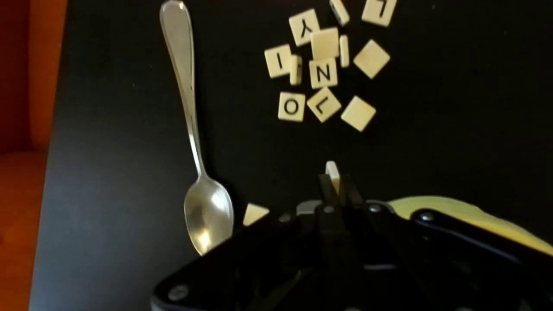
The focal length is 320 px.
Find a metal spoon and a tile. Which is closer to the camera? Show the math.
Metal spoon: at (208, 203), depth ≈ 25.9 cm
Tile: at (304, 22), depth ≈ 22.1 cm
Depths: 22.1 < 25.9
Closer to the camera: tile
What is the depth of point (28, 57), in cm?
73.0
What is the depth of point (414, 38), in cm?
21.9
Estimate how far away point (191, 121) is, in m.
0.248
